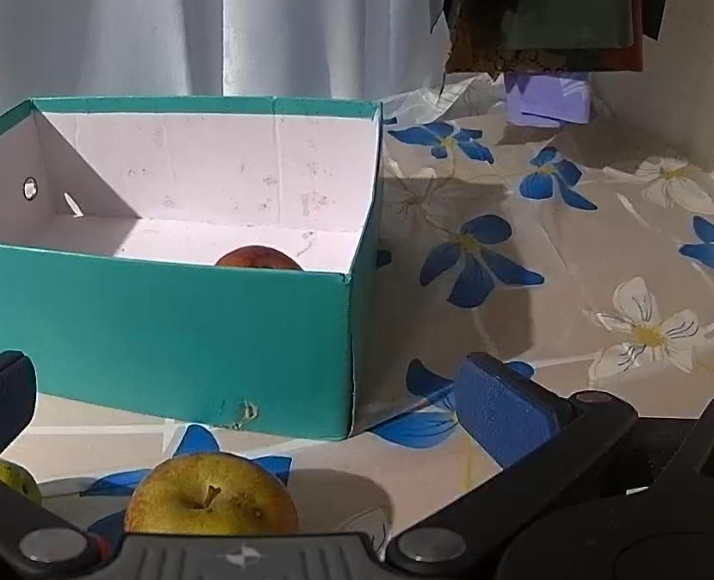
How far is pixel (x=509, y=98) from where the picture was taken in centimetres? Return JSON. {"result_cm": 53.9}
Which object, pixel (x=346, y=327) or pixel (x=381, y=88), has more distance to the camera? Return JSON. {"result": "pixel (x=381, y=88)"}
How far does the camera sit from pixel (x=492, y=227) in centimetres? Return JSON. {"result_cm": 49.4}
How far back from the lens is pixel (x=207, y=5) in centimetres? Return JSON. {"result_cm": 55.6}
distance from camera to pixel (x=522, y=323) in centimetres? Return JSON. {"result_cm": 41.3}
Range to pixel (x=304, y=303) in centimetres? Return JSON. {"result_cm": 28.0}
